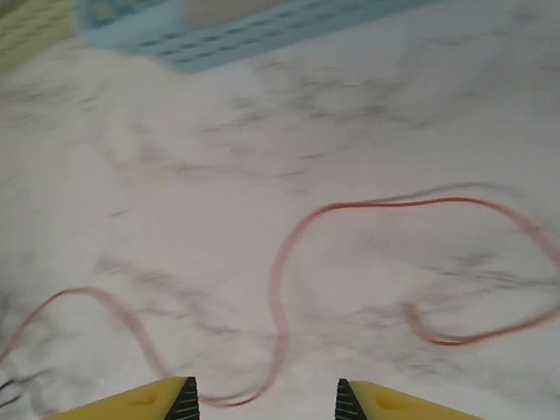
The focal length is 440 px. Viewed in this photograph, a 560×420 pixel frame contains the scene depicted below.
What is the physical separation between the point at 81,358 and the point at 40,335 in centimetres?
4.9

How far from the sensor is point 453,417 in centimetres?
7.1

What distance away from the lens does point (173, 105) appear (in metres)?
0.297

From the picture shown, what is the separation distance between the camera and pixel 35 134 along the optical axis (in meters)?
0.356

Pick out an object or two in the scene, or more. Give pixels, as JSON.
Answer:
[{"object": "long red-orange cable", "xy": [276, 283]}]

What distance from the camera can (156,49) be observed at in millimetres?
243

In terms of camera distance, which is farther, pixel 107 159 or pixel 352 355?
pixel 107 159

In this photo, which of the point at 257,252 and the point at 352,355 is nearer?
the point at 352,355

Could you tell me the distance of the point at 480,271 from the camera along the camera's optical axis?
21.4cm

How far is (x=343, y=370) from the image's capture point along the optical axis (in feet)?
0.781

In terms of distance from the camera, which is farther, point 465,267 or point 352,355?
point 352,355

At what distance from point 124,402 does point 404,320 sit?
17.9 centimetres

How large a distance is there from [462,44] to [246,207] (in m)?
0.145

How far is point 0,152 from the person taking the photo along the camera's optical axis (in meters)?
0.374

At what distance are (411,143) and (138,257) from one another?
0.194 metres

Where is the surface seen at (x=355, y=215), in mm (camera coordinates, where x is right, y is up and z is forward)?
(41, -3, 241)

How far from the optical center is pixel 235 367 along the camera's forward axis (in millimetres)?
266

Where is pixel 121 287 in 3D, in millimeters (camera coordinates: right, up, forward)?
(-113, -56, 308)
